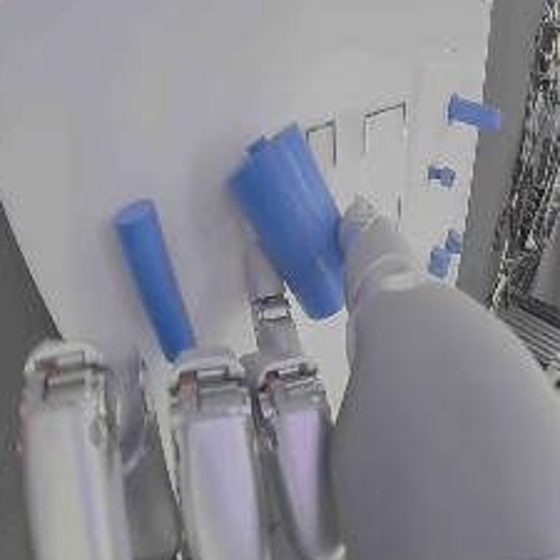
**What is the distance between the camera and point 108,58?**
9.8 centimetres

**So how far away from us is point 267,60 in this picture?**
13.5 centimetres

**what is distance of point 177,250 to the camera**
13.5 centimetres

